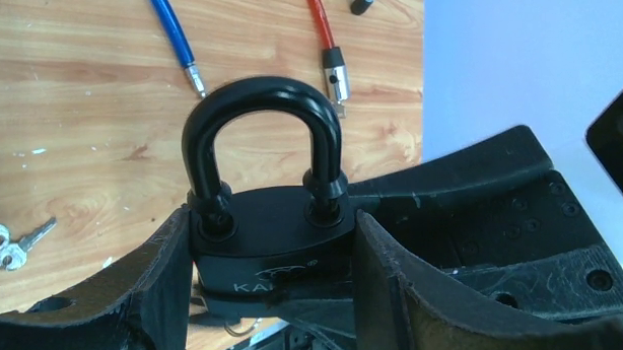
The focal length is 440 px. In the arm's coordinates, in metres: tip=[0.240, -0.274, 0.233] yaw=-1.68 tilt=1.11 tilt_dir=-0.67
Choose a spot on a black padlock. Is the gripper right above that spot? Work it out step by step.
Black padlock: pixel (271, 231)
Where the gripper would land: (276, 221)
Gap right in the image ≈ -0.015 m
Gap up in the image ≈ -0.001 m
Image right, in the arm's axes = (cos(yaw), sin(yaw)) = (cos(-1.68), sin(-1.68)) = (-0.109, -0.994)
Image up, in the arm's axes = (-sin(yaw), cos(yaw)) = (0.994, -0.109)
Move = gap right · image right + gap up · image up = -0.015 · (-0.109, -0.994) + (-0.001) · (0.994, -0.109) = (0.001, 0.015) m
Target = tip + move = (0.240, -0.274) + (0.001, 0.015) = (0.241, -0.259) m
Distance to move = √(0.001² + 0.015²) = 0.015 m
Lined up (within 0.02 m)? 0.015 < 0.02, so yes
